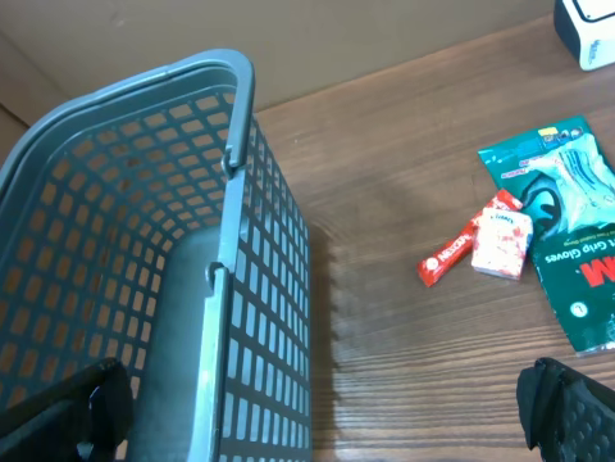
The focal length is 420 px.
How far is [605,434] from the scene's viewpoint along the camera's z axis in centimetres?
6.7

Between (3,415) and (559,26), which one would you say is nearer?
(3,415)

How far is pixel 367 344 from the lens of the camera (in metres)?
0.501

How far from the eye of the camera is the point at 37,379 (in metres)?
0.437

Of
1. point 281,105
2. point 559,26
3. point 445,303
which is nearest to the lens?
point 445,303

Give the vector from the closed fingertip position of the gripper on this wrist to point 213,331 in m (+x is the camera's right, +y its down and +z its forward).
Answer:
(-0.063, 0.029, 0.169)

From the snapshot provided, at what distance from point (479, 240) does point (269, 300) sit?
261 mm

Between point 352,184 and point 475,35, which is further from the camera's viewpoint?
point 475,35

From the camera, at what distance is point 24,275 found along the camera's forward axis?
1.476 ft

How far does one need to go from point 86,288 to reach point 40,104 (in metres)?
0.384

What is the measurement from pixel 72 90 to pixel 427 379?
2.488ft

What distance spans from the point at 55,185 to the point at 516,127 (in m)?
0.604

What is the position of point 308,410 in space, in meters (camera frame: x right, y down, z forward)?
(0.001, 0.197, 0.458)

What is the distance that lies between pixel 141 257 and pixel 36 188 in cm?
17.7

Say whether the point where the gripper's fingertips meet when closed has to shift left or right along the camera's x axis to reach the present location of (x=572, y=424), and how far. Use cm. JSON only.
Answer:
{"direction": "right", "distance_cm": 4.6}

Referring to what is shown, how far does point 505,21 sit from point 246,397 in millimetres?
705

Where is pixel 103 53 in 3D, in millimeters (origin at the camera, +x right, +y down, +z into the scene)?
(-339, -295, 707)

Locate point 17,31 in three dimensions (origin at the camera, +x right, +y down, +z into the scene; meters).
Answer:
(-0.452, -0.311, 0.672)

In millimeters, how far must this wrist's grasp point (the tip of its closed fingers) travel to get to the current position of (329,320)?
450

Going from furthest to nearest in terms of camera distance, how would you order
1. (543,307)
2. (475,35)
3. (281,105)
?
(281,105) > (475,35) > (543,307)

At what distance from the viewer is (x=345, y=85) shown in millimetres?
761

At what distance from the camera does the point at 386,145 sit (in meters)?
0.649

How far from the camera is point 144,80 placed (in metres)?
0.451

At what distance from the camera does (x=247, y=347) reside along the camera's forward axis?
12.46 inches

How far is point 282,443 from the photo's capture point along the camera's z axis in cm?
36.8

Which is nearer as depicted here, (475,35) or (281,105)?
(475,35)

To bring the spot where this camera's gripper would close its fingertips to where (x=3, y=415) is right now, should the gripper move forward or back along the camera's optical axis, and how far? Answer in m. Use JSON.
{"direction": "back", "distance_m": 0.026}
